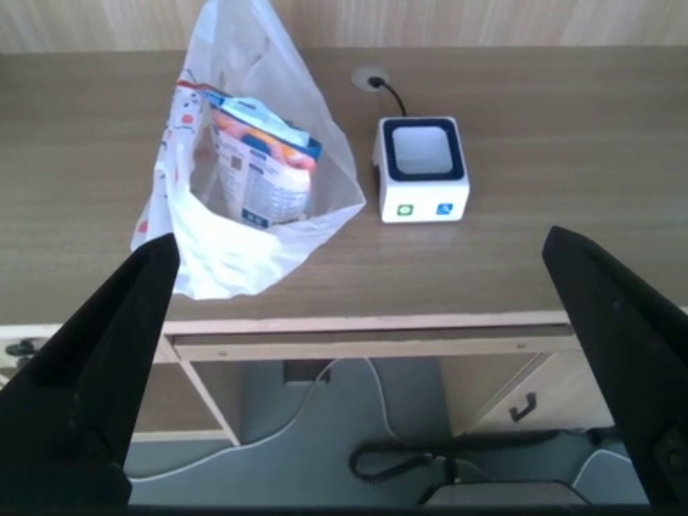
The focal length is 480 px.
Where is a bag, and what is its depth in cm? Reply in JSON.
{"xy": [244, 59], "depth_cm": 59.8}
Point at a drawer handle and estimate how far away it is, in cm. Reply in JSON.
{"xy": [518, 414], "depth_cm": 86.7}
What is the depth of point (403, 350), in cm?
59.5
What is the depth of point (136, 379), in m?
0.102
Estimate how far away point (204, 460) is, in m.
1.094
